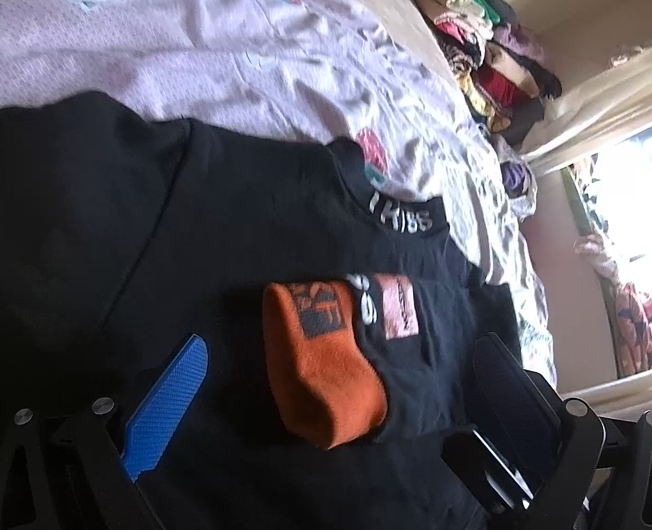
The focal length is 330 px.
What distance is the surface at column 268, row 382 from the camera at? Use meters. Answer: 0.15 meters.
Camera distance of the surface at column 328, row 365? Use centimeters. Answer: 16 centimeters.
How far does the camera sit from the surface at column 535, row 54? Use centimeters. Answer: 127 centimeters.
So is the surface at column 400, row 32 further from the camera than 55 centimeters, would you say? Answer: Yep.
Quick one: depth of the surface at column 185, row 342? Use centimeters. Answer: 10 centimeters.
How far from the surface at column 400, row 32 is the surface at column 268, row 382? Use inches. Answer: 35 inches.
